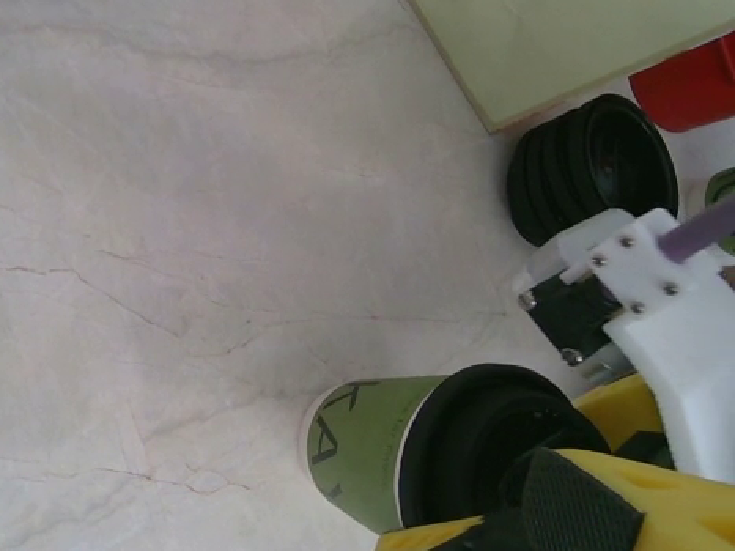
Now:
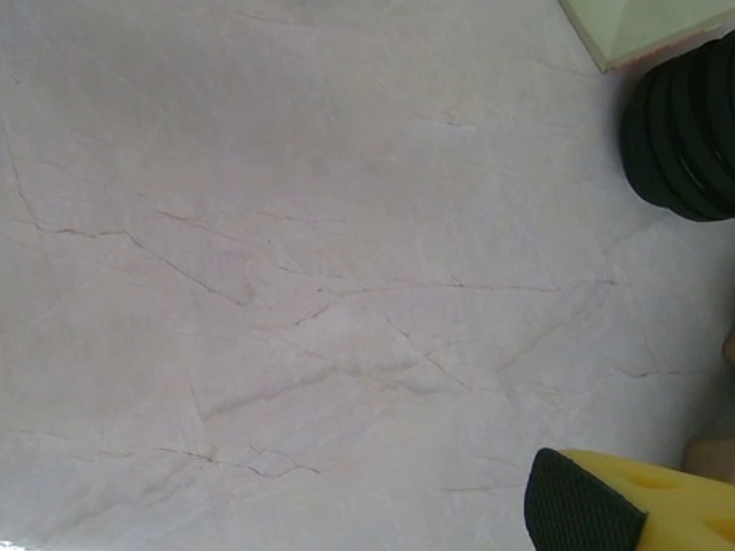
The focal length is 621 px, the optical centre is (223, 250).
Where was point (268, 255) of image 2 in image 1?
[201, 291]
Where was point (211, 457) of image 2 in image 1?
[150, 476]
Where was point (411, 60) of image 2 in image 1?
[326, 120]
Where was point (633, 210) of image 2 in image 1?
[519, 251]
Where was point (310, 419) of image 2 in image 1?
[241, 439]
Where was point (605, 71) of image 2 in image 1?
[491, 132]
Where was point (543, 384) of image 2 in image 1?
hidden
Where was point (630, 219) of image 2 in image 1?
[517, 259]
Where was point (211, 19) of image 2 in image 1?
[151, 82]
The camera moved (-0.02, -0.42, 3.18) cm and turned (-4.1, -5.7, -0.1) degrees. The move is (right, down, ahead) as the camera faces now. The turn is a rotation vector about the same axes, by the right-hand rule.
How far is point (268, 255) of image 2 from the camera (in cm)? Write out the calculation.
Match in image 1: (201, 291)
Lens distortion: small
With the camera's turn undone = (201, 291) rotated by (4.1, 5.7, 0.1) degrees = (263, 247)
Shift in y = 247 - 255 = -8 px, too small to triangulate
Estimated depth ~ 27.6 cm
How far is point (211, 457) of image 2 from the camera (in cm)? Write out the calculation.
Match in image 1: (150, 476)
Lens distortion: small
With the camera's turn undone = (150, 476) rotated by (4.1, 5.7, 0.1) degrees = (213, 425)
Shift in y = 425 - 457 = -32 px
Pixels from centre = 425 - 250 = 175 px
Depth = (focal length * move down - pixels from centre * move ahead) / shift = (621 * (-0.42) - 175 * 3.18) / (-32) = (-260.82 - 556.5) / (-32) = -817.32 / (-32) = 25.5 cm
